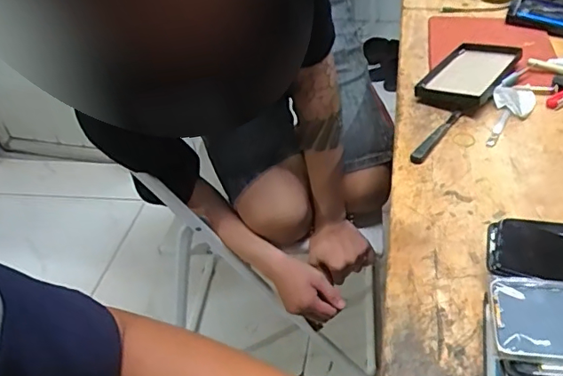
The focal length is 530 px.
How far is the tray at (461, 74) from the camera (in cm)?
78.4
